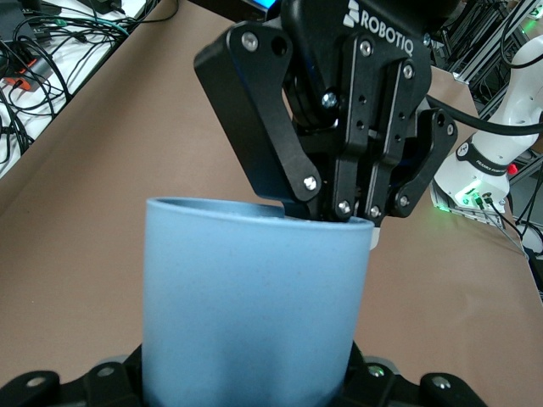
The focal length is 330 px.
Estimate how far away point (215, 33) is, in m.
1.042
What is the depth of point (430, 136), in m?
0.163
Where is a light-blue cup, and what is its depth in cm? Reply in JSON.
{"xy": [253, 288], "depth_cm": 9.1}
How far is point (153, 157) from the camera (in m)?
0.710
